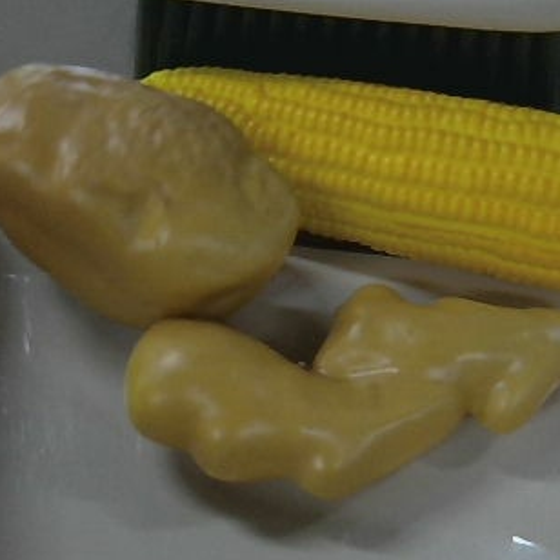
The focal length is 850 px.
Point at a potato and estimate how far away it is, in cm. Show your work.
Pixel: (122, 191)
Endpoints: (51, 275), (196, 103)
Size in the image = sqrt((196 - 51)^2 + (275 - 103)^2) = 225 px
Physical size ≈ 5.8 cm
Distance from the camera = focal length * physical size / size in the image = 850 * 5.8 / 225 = 21.9 cm
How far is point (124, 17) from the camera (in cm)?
34.5
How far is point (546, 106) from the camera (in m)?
0.240
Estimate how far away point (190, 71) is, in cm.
24.1
